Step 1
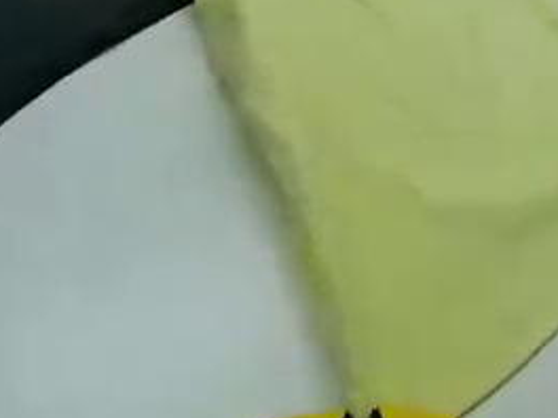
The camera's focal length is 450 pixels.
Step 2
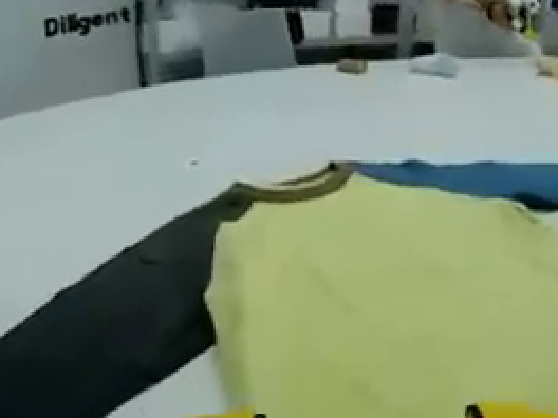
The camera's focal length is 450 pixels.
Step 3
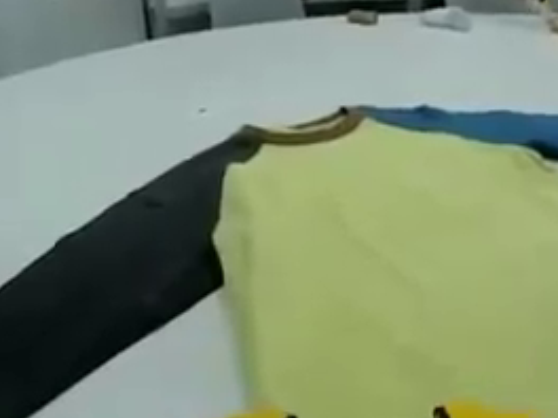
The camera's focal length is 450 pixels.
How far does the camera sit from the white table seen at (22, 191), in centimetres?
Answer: 40.6
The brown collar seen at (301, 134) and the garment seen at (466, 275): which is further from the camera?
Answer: brown collar
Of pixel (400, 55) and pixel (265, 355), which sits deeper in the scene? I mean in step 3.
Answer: pixel (400, 55)
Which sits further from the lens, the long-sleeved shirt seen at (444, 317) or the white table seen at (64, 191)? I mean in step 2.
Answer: white table
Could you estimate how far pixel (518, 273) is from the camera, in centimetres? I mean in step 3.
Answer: 25.6
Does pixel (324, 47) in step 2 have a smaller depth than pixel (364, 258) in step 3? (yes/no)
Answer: No
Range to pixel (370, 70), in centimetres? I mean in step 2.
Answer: 114.7
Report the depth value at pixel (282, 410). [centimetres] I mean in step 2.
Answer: 22.2
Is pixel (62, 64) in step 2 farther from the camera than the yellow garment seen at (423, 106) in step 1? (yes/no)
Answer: Yes
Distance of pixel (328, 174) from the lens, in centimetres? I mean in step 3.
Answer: 36.9
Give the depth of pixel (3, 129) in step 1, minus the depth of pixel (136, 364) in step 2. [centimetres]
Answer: -9.9
